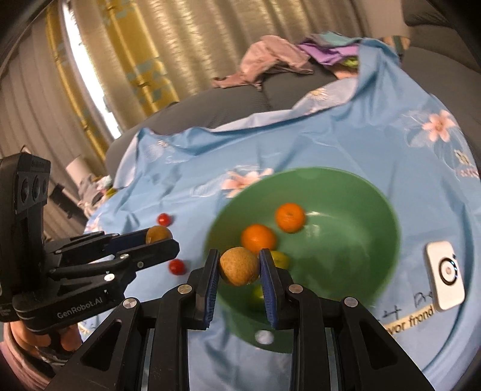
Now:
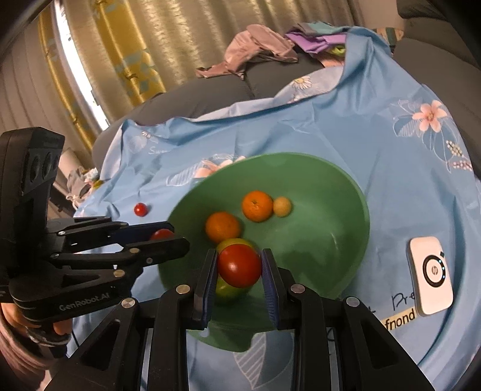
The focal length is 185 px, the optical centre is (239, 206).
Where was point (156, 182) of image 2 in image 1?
[179, 192]
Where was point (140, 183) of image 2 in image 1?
[161, 193]
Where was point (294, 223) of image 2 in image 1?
[325, 233]
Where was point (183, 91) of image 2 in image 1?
[199, 101]
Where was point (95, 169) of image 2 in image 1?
[108, 177]
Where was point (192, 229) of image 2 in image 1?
[229, 241]
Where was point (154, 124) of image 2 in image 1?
[172, 134]
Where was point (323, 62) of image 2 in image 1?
[336, 73]
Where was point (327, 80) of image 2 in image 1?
[342, 92]
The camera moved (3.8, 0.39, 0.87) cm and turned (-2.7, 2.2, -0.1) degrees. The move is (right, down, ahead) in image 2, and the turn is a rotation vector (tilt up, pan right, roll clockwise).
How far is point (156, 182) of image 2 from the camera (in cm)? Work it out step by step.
In image 1: (179, 192)
Lens distortion: too large to triangulate
Depth by eye ~ 39.3 cm
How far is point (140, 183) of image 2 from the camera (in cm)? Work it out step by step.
In image 1: (161, 193)
Lens distortion: too large to triangulate
Depth by eye ~ 42.4 cm
